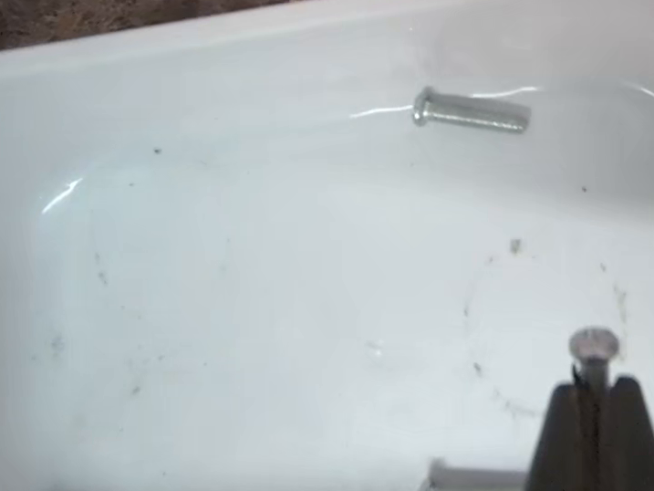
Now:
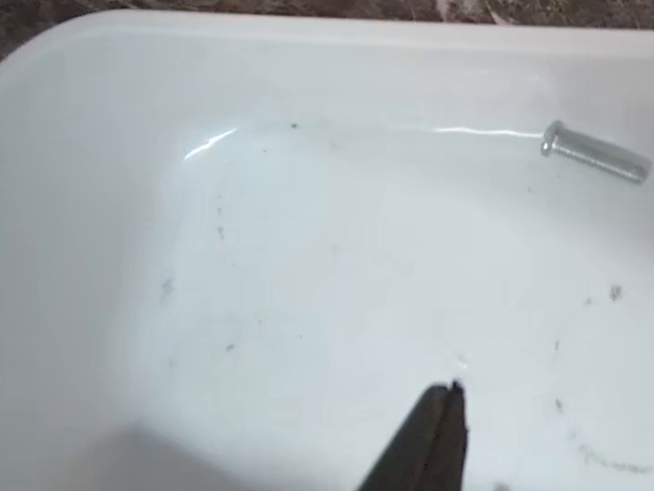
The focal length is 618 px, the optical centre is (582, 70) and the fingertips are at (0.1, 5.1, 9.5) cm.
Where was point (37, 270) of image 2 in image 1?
out of view
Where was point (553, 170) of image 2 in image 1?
[434, 137]
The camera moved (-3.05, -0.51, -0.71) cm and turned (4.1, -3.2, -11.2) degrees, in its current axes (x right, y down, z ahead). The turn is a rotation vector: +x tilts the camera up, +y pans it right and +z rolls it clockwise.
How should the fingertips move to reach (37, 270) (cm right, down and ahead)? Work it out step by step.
In image 1: out of view, so can't triangulate
Estimated depth: about 17.4 cm
Right of the camera: about -15.4 cm
Down from the camera: about 5.3 cm
Offset = (right, down, depth) - fingertips = (-15.4, 5.3, 17.4) - (0.1, 5.1, 9.5) = (-15.5, 0.2, 7.9) cm
If I closed now, would that point be between the fingertips? no
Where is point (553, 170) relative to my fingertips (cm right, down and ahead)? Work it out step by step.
In image 1: (434, 137)
Lens distortion: small
Corrected for the turn = (434, 137) rotated by (-4.1, 3.2, 11.2) degrees = (454, 154)
Disparity in x = 454 - 553 = -99 px
Pixels from centre = 454 - 582 = -128 px
Depth = (focal length * move right - pixels from centre * move ahead) / disparity = (618 * (-3.05) - (-128) * (-0.71)) / (-99) = (-1884.9 - 90.88) / (-99) = -1975.78 / (-99) = 20.0 cm
Right of the camera: about -0.9 cm
Down from the camera: about 3.0 cm
Offset = (right, down, depth) - fingertips = (-0.9, 3.0, 20.0) - (0.1, 5.1, 9.5) = (-1.0, -2.1, 10.5) cm
If I closed now, would that point be between the fingertips? no
